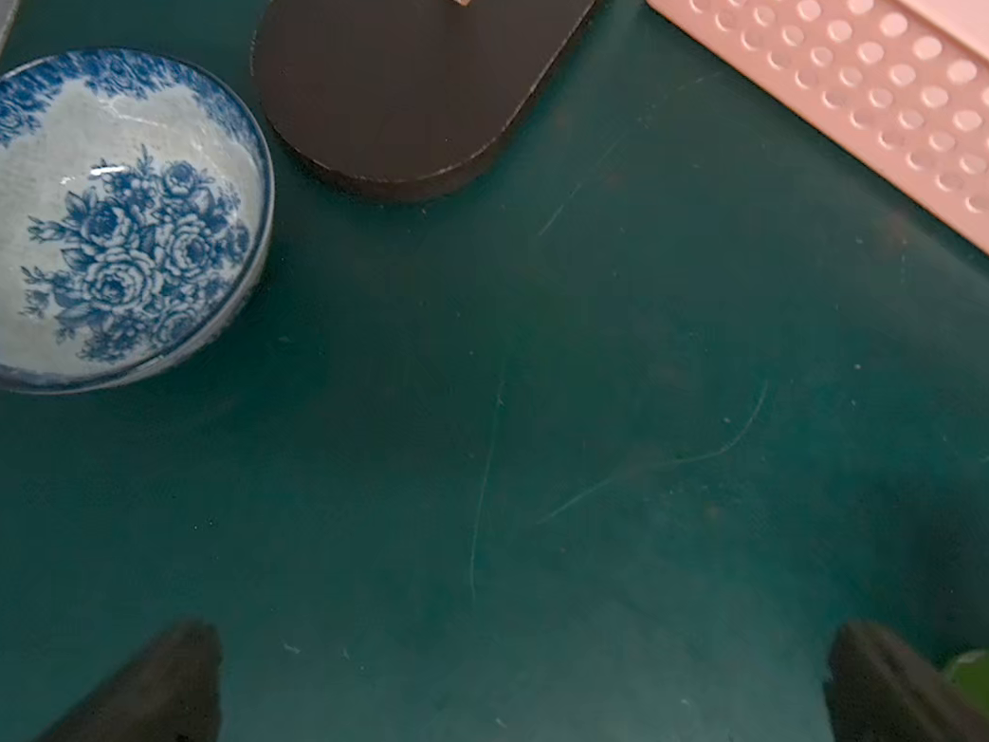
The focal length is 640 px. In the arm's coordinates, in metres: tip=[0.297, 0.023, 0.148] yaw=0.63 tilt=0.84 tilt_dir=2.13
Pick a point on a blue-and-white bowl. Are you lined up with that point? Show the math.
Blue-and-white bowl: pixel (78, 221)
Spot straight below the gripper: (496, 608)
Gap right in the image ~ -0.164 m
Gap up in the image ~ 0.130 m
Image right, in the arm's axes = (cos(yaw), sin(yaw)) = (cos(0.63), sin(0.63)) = (0.808, 0.589)
Image up, in the arm's axes = (-sin(yaw), cos(yaw)) = (-0.589, 0.808)
Move = gap right * image right + gap up * image up = -0.164 * (0.808, 0.589) + 0.130 * (-0.589, 0.808) = (-0.209, 0.008) m
Goal = tip + move = (0.297, 0.023) + (-0.209, 0.008) = (0.088, 0.031) m
Distance to move = sqrt((-0.209)**2 + 0.008**2) = 0.209 m
Lined up (within 0.02 m)? 0.209 >= 0.02, so no
